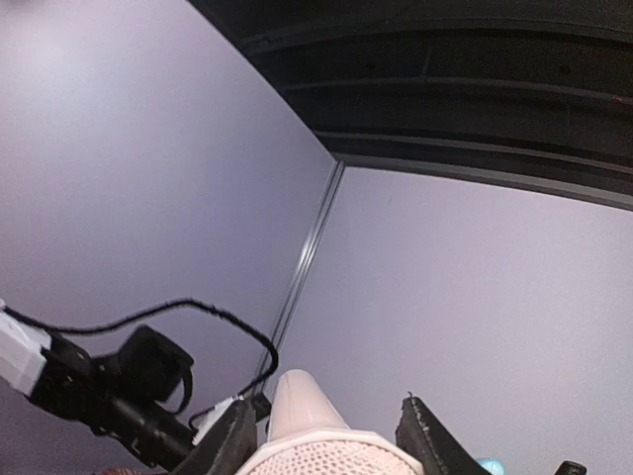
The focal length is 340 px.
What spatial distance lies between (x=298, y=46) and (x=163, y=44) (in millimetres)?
2465

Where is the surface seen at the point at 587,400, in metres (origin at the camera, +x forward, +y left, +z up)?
(0.497, -0.567, -0.351)

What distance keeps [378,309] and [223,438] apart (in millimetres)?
783

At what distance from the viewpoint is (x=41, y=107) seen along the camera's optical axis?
1.169 ft

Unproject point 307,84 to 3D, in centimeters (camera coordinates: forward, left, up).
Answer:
(270.7, 12.2, 130.3)

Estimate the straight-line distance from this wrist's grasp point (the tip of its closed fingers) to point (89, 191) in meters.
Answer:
0.542

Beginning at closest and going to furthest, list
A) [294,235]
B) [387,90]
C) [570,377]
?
[570,377] < [294,235] < [387,90]

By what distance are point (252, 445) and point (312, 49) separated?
10.501ft

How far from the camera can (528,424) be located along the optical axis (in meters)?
0.548

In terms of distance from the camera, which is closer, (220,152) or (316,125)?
(220,152)

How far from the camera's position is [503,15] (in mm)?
1498

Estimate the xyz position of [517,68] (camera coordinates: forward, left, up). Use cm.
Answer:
(200.4, -147.4, 124.9)

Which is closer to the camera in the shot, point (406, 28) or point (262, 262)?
point (262, 262)

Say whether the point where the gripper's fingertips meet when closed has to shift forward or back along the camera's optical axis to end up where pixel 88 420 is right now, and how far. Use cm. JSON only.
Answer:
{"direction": "forward", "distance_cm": 13.7}

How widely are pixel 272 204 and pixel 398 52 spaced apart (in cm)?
230.3

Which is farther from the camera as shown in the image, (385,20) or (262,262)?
(385,20)

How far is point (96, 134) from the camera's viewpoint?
444mm

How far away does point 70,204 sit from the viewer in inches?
17.00

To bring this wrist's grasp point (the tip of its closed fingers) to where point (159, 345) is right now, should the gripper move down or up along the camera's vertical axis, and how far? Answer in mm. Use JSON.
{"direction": "down", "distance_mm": 53}

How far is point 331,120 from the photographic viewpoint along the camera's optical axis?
10.032 ft

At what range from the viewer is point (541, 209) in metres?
0.688

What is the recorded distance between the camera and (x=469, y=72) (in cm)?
217.4

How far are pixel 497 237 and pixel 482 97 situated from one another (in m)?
2.142

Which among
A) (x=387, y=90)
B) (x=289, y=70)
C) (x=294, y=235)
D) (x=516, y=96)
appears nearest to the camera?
(x=294, y=235)

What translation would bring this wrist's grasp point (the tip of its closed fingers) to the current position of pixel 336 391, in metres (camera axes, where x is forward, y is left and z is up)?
(0.702, -0.038, -0.343)

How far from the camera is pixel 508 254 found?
27.50 inches

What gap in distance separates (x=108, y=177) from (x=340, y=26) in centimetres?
220.4
